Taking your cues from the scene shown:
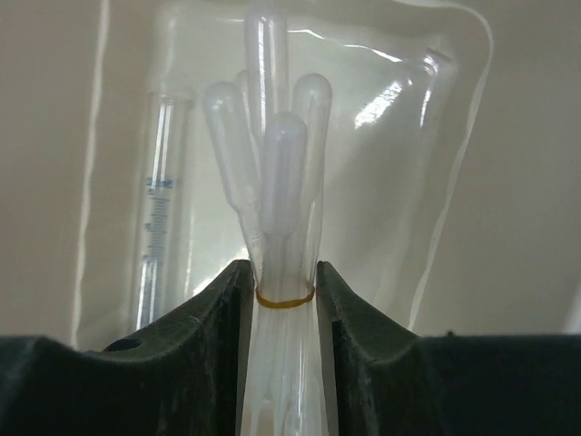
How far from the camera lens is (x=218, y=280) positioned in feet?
0.399

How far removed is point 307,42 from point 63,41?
4.65 inches

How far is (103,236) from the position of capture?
22.4cm

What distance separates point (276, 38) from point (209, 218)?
11.1 cm

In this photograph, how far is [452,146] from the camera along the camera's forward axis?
0.211m

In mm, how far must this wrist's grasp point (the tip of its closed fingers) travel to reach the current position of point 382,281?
103

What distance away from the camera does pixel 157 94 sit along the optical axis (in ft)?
0.782

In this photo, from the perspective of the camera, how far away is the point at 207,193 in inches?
9.54

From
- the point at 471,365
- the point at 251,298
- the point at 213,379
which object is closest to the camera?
the point at 471,365

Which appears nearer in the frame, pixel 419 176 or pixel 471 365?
pixel 471 365

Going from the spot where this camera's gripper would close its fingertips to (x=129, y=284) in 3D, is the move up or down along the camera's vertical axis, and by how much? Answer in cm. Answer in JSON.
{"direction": "down", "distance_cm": 2.3}

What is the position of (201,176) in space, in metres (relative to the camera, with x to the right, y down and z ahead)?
(-0.054, -0.025, 0.241)

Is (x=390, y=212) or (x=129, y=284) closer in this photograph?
(x=390, y=212)

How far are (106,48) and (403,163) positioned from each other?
16.7cm

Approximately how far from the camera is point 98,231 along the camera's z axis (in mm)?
220

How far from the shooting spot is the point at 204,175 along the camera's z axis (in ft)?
0.789

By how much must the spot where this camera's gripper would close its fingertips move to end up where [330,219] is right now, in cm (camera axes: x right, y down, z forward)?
(2.6, -1.9, 8.2)

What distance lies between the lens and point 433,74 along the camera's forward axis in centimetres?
20.7

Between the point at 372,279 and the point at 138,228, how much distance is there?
0.151 metres

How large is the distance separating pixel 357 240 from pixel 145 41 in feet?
0.546

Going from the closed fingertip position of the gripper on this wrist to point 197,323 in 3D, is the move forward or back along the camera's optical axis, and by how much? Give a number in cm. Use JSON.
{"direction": "back", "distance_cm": 6.4}

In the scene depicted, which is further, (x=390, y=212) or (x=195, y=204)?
(x=195, y=204)

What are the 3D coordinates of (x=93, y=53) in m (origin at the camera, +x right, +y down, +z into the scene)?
(-0.098, -0.082, 0.196)

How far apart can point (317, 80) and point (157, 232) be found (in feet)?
0.448

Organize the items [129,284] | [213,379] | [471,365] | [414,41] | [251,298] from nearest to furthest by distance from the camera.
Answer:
[471,365], [213,379], [251,298], [414,41], [129,284]

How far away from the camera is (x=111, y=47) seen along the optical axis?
0.204 m

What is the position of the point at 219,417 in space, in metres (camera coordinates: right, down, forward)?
(-0.016, 0.045, 0.089)
